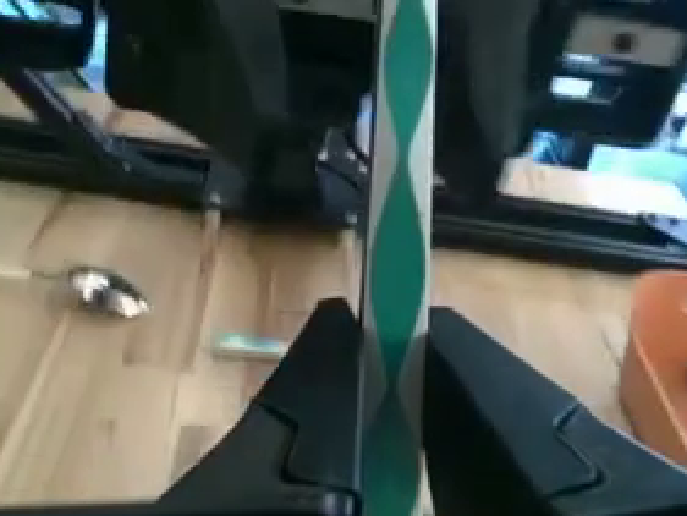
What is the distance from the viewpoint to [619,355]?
0.58m

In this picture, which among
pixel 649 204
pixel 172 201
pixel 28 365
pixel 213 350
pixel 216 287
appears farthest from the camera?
pixel 649 204

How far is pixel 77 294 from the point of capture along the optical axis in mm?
521

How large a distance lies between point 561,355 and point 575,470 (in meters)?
0.52

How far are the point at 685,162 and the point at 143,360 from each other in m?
2.99

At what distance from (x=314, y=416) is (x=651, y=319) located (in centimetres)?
50.0

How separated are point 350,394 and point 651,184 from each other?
0.79m

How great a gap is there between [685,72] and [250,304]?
0.39 meters

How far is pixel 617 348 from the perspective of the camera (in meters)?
0.58

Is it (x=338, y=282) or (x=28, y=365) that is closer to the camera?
(x=28, y=365)

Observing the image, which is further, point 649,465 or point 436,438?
point 436,438

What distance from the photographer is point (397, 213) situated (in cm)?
9.2

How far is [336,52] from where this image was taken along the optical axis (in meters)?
0.20

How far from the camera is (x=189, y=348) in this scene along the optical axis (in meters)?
0.50

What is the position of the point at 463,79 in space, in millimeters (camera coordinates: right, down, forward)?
(23, -34, 148)

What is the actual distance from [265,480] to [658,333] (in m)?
0.52

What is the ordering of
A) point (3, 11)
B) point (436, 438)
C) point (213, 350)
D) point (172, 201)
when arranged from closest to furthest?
1. point (436, 438)
2. point (3, 11)
3. point (213, 350)
4. point (172, 201)

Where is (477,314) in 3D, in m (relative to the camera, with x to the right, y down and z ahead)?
(0.098, 0.040, 0.588)

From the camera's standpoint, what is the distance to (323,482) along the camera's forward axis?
0.06 m

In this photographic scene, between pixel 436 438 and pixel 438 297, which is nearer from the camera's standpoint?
pixel 436 438

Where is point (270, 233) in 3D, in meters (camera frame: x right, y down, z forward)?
(-0.057, -0.020, 0.623)

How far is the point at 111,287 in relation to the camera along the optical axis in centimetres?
51.9

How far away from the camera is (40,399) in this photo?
44.6cm
